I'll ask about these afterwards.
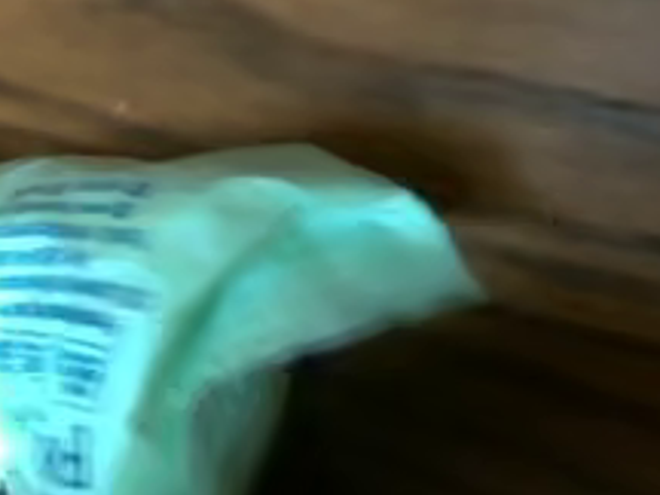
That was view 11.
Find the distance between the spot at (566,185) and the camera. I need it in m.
0.080
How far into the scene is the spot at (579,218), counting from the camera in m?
0.080
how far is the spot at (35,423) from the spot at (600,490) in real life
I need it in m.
0.046
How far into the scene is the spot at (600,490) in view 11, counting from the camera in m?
0.086
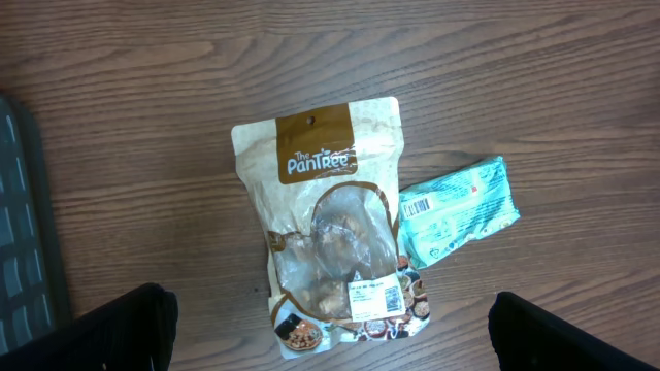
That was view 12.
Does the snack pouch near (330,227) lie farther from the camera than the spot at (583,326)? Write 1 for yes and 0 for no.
0
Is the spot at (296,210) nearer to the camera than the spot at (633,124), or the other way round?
spot at (296,210)
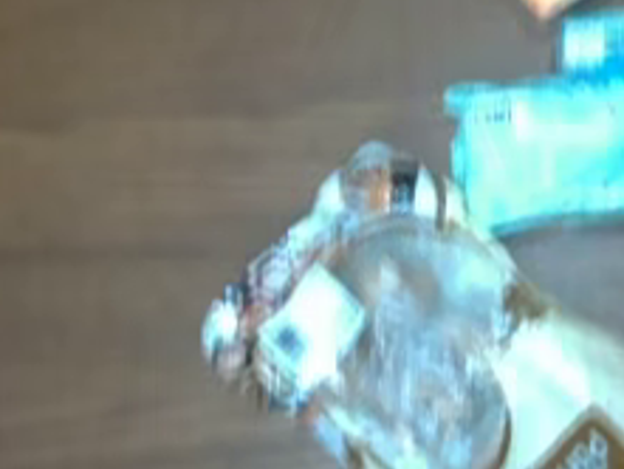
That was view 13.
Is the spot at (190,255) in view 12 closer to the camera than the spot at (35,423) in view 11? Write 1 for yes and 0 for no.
0
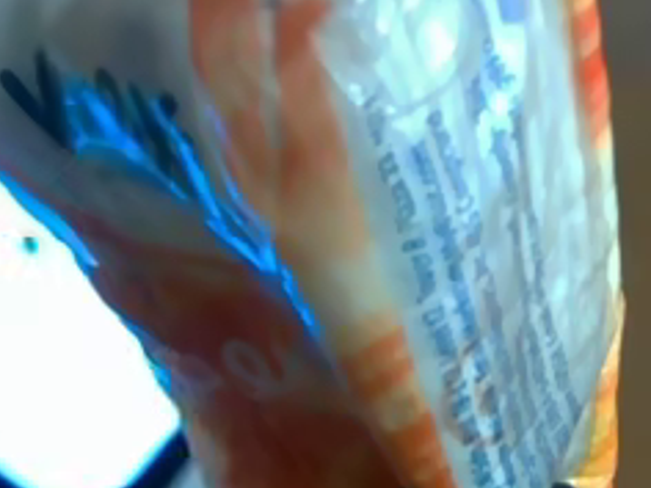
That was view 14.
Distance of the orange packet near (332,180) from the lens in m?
0.062
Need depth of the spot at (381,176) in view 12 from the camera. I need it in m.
0.308
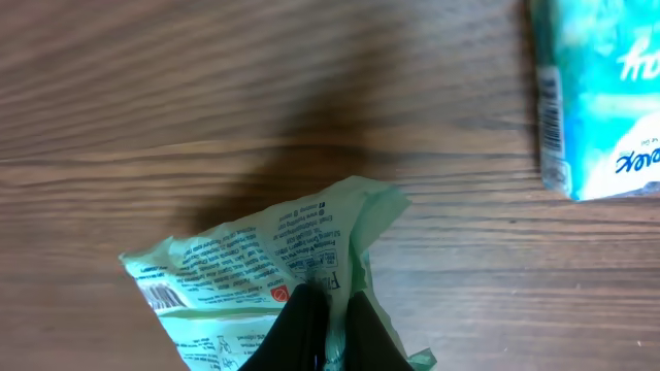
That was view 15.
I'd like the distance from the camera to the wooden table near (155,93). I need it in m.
0.154
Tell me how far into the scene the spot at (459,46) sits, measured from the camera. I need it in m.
0.128
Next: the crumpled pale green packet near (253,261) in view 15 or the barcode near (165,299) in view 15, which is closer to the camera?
crumpled pale green packet
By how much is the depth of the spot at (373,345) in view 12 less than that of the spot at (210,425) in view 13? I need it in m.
0.161
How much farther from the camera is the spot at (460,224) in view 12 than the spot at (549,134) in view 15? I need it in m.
0.199
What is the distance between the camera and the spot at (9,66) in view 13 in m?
0.575
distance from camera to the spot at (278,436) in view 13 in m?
0.496
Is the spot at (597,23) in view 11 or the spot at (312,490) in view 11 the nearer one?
spot at (597,23) in view 11
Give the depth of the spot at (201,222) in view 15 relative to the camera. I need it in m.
0.175
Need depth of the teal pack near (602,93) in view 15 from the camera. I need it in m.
0.102
